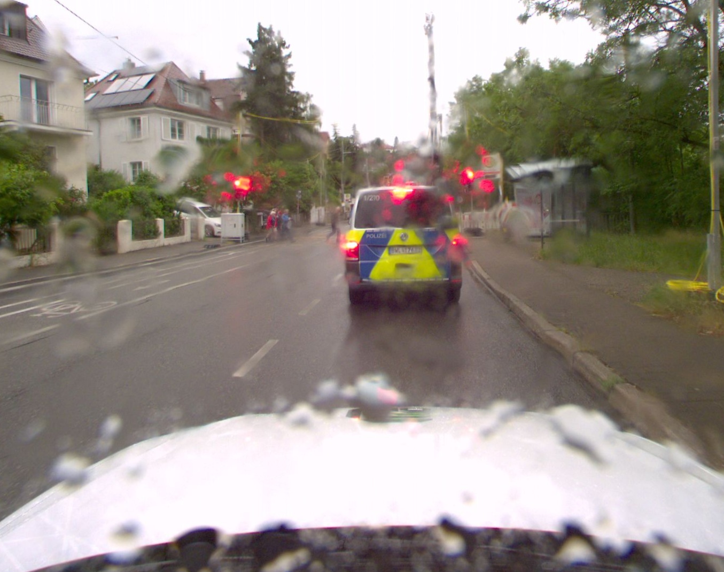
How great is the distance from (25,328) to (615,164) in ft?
64.0

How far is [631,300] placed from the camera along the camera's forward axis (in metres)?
7.48

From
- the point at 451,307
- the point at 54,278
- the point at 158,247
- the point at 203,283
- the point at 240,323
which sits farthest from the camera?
the point at 158,247

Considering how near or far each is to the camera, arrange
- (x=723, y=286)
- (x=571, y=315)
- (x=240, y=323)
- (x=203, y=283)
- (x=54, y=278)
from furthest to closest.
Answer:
(x=54, y=278)
(x=203, y=283)
(x=240, y=323)
(x=571, y=315)
(x=723, y=286)

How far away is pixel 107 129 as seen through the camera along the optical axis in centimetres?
3613

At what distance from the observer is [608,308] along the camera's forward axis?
6.92 metres

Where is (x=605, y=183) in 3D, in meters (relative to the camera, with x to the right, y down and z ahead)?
(8.77, -3.66, 17.98)

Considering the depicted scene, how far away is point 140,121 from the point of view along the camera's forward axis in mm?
34780

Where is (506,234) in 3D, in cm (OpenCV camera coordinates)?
(553, -197, 1940)

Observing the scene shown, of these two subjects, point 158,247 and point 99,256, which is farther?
point 158,247

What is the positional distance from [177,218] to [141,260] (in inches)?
249

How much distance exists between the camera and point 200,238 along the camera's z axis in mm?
24957

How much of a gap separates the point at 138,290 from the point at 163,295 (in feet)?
3.10

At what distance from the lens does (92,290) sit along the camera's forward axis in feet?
34.5

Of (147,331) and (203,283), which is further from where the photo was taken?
(203,283)

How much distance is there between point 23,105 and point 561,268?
73.0 ft

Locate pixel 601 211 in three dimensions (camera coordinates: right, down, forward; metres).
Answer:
(10.66, -3.28, 22.33)

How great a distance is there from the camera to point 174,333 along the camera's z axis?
6.85m

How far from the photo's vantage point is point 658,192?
17.5m

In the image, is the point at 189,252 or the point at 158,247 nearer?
the point at 189,252

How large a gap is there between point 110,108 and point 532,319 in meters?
37.6

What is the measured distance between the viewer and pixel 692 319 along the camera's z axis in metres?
5.79

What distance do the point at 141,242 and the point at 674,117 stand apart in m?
18.5
